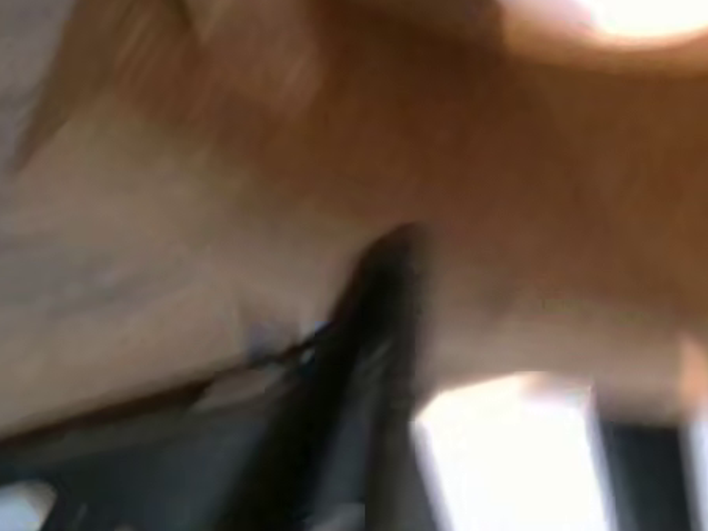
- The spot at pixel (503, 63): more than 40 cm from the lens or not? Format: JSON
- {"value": false}
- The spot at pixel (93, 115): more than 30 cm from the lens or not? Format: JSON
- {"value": false}
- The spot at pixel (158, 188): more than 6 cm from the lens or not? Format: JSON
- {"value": true}
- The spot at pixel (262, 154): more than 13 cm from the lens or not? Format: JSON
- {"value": true}
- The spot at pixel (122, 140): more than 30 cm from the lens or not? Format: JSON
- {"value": false}
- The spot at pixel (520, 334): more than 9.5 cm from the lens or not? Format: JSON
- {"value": true}
